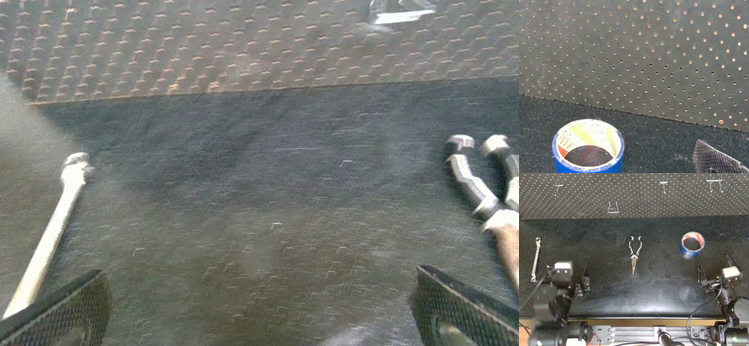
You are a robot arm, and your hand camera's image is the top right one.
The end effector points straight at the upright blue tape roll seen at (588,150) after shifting 30 mm to the left and 155 mm down.
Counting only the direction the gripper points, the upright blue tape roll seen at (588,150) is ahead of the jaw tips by 139 mm.
